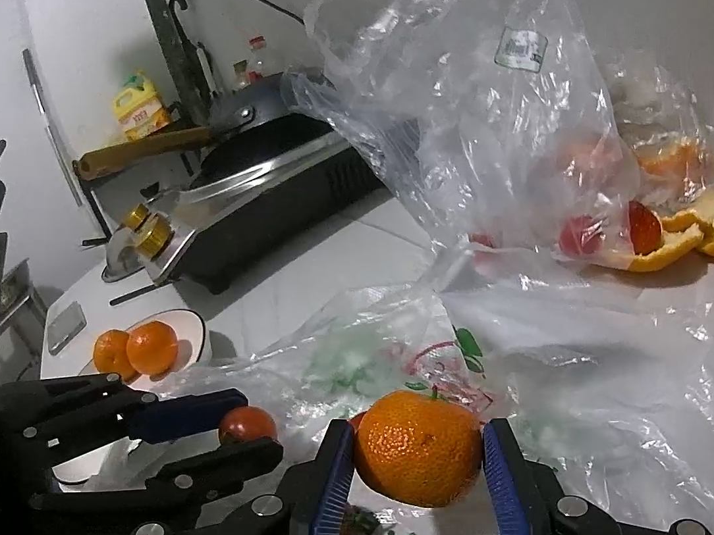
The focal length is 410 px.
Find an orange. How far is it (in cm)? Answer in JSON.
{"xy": [417, 451], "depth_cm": 11.1}
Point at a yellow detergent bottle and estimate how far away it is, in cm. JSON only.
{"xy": [139, 110], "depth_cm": 83.1}
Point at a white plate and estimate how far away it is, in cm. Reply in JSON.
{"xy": [180, 318], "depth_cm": 29.4}
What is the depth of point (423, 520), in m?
0.159
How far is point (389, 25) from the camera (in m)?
0.218
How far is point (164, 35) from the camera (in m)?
0.779
